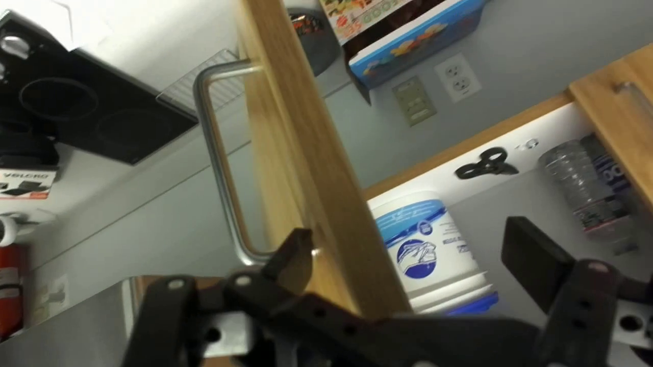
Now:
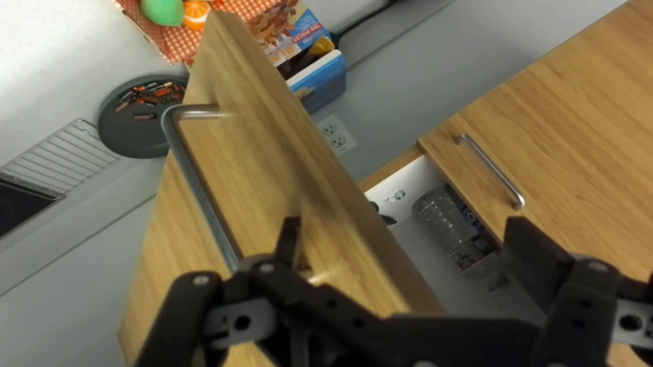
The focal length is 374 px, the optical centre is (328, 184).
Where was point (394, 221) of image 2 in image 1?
[515, 171]
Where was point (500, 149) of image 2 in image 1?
out of view
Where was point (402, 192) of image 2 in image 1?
[535, 141]
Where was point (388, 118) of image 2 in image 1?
[522, 61]
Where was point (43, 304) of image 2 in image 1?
[189, 207]
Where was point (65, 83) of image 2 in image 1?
[217, 16]
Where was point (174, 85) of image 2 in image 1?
[306, 19]
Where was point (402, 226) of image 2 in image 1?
[524, 177]
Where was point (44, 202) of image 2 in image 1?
[191, 122]
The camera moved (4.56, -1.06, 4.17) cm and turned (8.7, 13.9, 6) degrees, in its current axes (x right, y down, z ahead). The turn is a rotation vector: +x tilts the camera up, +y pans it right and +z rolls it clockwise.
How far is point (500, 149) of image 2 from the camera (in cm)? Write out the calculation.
Match in image 1: out of view, so can't triangulate
Estimated depth ≈ 44.8 cm
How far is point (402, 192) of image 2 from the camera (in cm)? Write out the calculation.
Match in image 1: (535, 141)
Lens distortion: small
With the camera's turn undone = (535, 141) rotated by (-8.7, -13.9, -6) degrees = (425, 185)
Shift in x = 425 − 402 = 23 px
Pixels from centre = 425 − 328 = 97 px
Depth = (focal length × move right − pixels from centre × move ahead) ÷ shift = (374 × 4.56 − 97 × 4.17) ÷ 23 = (1705.44 − 404.49) ÷ 23 = 1300.95 ÷ 23 = 56.6 cm
